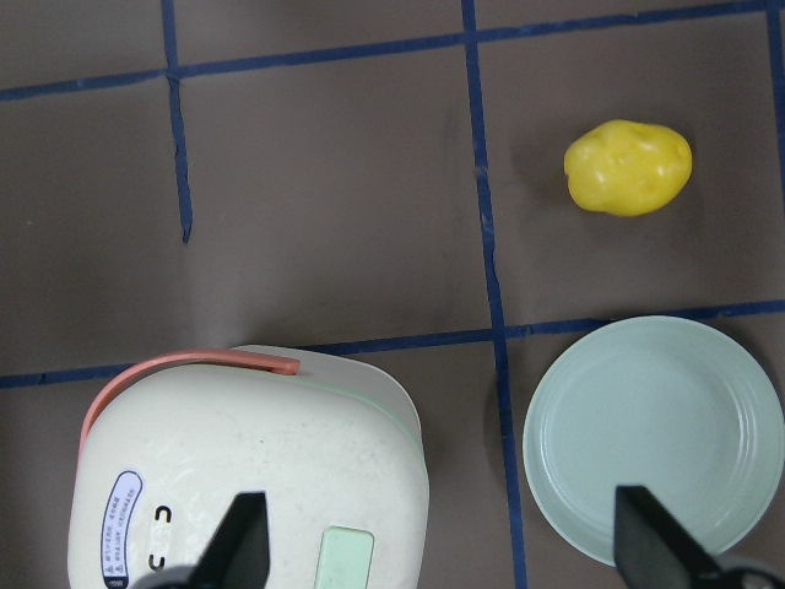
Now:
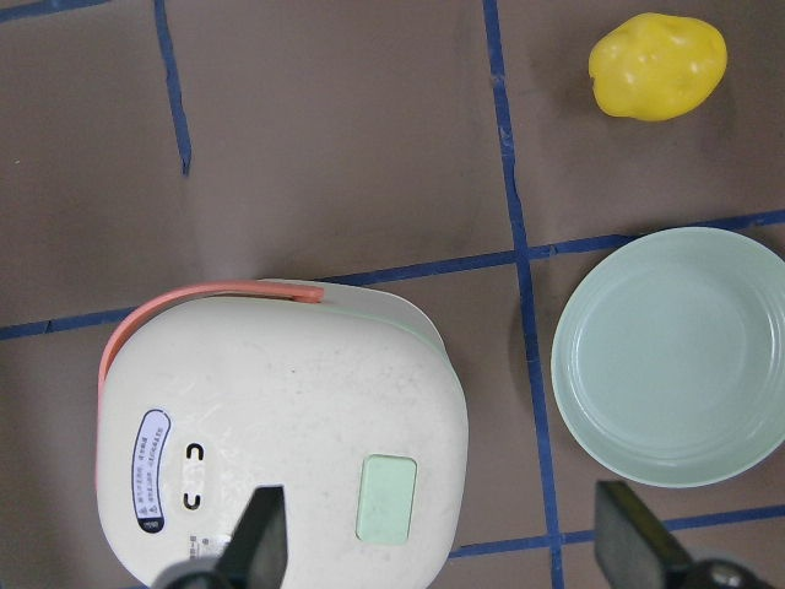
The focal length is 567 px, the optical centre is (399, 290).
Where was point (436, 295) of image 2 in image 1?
[415, 368]
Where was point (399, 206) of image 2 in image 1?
[383, 282]
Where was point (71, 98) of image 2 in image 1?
[86, 167]
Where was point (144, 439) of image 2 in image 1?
[116, 499]
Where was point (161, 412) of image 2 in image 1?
[134, 474]
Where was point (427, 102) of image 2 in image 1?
[414, 187]
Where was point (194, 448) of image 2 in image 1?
[162, 510]
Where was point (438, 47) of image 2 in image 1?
[427, 138]
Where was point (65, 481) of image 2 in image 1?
[41, 533]
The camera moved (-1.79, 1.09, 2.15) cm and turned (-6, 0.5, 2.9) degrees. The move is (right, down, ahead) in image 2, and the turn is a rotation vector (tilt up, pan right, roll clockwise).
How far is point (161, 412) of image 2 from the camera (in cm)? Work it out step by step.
Match in image 1: (134, 474)
Lens distortion: small
Corrected for the turn = (134, 474) rotated by (6, -0.5, -2.9) degrees = (144, 424)
Disparity in x = 144 - 161 = -17 px
Pixels from centre = 144 - 399 = -255 px
Depth = (focal length · move right - pixels from centre · move ahead) / disparity = (567 · (-1.79) - (-255) · 2.15) / (-17) = (-1014.93 - (-548.25)) / (-17) = -466.68 / (-17) = 27.5 cm
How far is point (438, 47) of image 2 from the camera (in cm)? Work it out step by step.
Match in image 1: (427, 138)
Lens distortion: small
Corrected for the turn = (427, 138) rotated by (6, -0.5, -2.9) degrees = (413, 71)
Disparity in x = 413 - 438 = -25 px
Pixels from centre = 413 - 399 = 14 px
Depth = (focal length · move right - pixels from centre · move ahead) / disparity = (567 · (-1.79) - 14 · 2.15) / (-25) = (-1014.93 - 30.1) / (-25) = -1045.03 / (-25) = 41.8 cm
